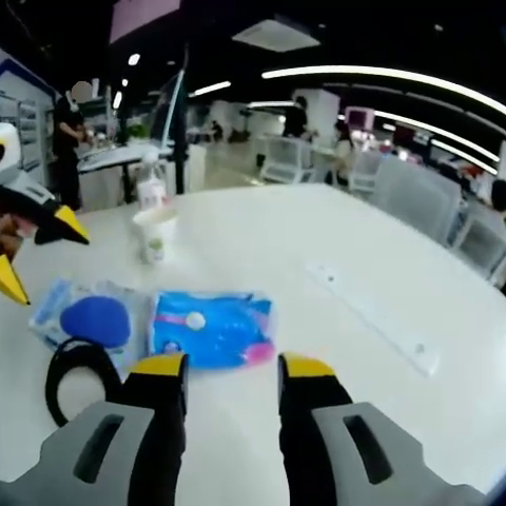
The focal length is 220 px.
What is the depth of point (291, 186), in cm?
85.4
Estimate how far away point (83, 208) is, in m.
1.605
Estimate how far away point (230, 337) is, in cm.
22.7
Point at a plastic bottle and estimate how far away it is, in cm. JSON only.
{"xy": [152, 195], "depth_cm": 38.0}
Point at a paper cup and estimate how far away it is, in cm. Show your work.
Pixel: (157, 221)
Opposite edges: (140, 239), (174, 229)
Size in pixels = sqrt((174 - 140)**2 + (239 - 229)**2) = 35 px
Physical size ~ 5.5 cm
Depth = focal length * physical size / size in pixels = 220 * 5.5 / 35 = 34.6 cm
